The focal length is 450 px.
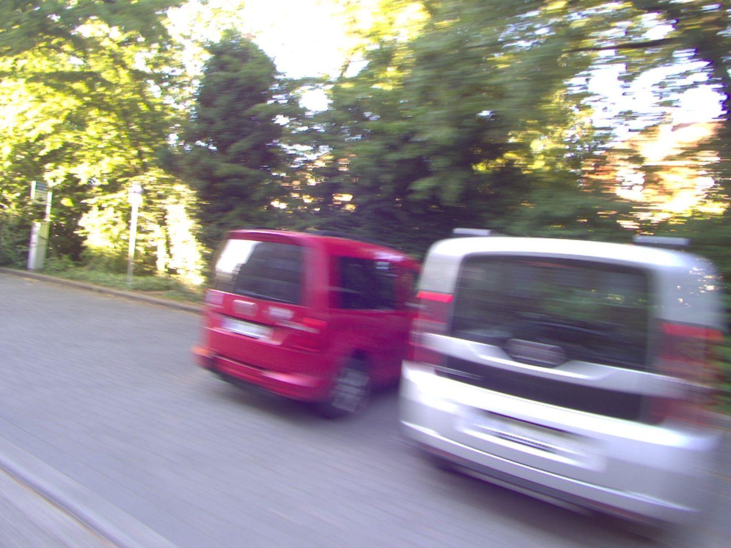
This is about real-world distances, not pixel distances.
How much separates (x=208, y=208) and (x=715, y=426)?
10927mm

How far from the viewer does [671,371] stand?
2.51 metres

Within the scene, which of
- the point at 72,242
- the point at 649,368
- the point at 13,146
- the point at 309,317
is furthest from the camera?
the point at 72,242

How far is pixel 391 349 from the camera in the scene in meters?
5.19

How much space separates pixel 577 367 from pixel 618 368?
0.69 ft

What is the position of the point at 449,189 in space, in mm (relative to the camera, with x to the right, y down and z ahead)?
(1422, -1377, 7751)

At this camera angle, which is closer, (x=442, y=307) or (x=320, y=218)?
(x=442, y=307)

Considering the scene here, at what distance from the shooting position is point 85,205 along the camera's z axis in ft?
56.8

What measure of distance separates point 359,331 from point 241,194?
814 centimetres

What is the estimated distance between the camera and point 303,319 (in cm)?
411

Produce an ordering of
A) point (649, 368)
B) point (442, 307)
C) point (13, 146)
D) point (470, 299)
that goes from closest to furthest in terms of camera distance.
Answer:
point (649, 368) < point (442, 307) < point (470, 299) < point (13, 146)

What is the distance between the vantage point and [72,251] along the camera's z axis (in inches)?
719

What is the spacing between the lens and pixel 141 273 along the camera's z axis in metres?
15.9

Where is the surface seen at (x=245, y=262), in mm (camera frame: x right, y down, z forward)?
(-1203, -105, 4488)

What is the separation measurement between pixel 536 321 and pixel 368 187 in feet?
19.1

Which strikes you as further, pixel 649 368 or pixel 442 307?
pixel 442 307

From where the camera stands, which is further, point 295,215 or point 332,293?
point 295,215

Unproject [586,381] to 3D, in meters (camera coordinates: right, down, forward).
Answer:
(1.31, 0.61, 2.70)

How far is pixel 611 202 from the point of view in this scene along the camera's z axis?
25.2ft

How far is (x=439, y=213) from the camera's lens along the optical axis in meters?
10.3

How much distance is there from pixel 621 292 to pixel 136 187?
13.6 meters

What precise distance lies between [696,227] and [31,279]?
1707 cm

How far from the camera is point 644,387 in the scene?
2591mm
